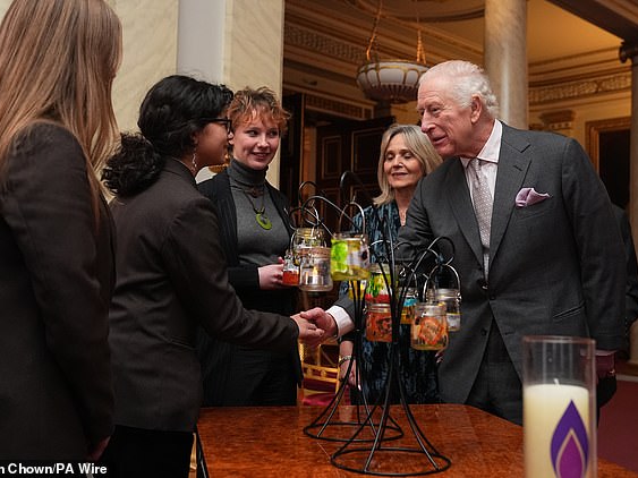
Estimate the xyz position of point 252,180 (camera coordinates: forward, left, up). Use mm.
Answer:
(2756, 247, 216)

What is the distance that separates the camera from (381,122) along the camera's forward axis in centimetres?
887

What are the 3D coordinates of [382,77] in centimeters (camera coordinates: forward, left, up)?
(751, -64, 162)

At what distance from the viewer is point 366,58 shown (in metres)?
9.58

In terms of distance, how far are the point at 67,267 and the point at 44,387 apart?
21 centimetres

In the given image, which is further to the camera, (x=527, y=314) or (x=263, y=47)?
(x=263, y=47)

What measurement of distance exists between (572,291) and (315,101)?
27.9 feet

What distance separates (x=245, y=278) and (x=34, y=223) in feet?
4.35

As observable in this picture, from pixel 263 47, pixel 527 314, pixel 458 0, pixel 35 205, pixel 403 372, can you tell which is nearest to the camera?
pixel 35 205

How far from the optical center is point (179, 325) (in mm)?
1729

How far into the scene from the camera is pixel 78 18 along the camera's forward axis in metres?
1.29

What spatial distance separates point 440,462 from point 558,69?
10.9 meters

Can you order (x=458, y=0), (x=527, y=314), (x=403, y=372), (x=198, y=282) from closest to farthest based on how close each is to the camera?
(x=198, y=282)
(x=527, y=314)
(x=403, y=372)
(x=458, y=0)

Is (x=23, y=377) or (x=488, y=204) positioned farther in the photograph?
(x=488, y=204)

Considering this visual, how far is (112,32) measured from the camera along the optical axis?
1339mm

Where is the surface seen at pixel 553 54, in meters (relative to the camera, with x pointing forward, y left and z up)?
(10.95, -3.42, 2.69)

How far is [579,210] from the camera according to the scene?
6.84 ft

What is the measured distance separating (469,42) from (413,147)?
315 inches

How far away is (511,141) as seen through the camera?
222 cm

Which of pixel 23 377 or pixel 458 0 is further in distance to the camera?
pixel 458 0

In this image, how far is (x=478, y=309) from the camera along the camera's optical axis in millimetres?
2140

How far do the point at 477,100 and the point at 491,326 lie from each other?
2.20 ft

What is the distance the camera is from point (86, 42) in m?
1.30
